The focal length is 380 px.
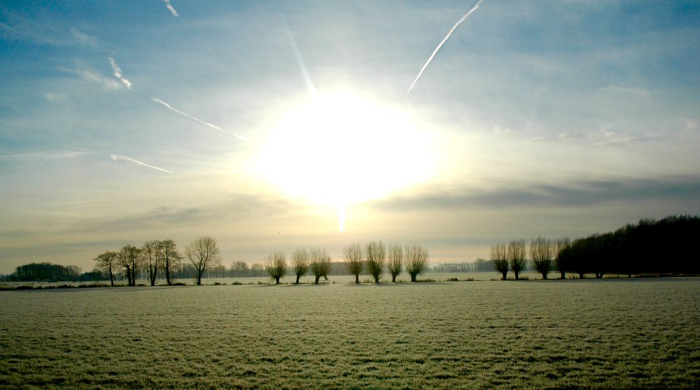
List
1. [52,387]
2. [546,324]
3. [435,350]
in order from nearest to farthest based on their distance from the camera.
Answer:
[52,387] → [435,350] → [546,324]

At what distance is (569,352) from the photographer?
13.6m

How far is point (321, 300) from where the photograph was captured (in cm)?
3625

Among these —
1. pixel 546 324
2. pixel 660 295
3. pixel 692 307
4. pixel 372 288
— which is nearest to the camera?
pixel 546 324

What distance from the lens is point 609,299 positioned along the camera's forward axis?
30312 millimetres

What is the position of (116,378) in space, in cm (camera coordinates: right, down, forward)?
(-722, 568, 1173)

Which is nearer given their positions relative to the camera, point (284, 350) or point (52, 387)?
point (52, 387)

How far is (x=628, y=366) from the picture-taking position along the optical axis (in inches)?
471

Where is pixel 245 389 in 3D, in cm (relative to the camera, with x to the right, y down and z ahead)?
(-294, 551, 1073)

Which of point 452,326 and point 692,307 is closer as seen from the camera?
point 452,326

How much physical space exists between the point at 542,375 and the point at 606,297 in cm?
2698

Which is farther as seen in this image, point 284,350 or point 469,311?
point 469,311

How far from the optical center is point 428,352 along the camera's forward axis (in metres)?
14.1

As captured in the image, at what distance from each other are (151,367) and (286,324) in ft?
28.9

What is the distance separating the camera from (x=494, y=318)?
70.4 ft

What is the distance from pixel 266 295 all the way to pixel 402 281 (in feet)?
134

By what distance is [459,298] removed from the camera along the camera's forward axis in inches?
1318

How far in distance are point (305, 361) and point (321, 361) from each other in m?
0.55

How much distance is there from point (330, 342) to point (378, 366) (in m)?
4.05

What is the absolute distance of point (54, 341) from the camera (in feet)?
56.6

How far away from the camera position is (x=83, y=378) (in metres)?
11.8

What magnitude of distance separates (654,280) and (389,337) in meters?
65.7

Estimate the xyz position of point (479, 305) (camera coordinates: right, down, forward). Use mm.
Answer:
(9526, 8101, 27828)
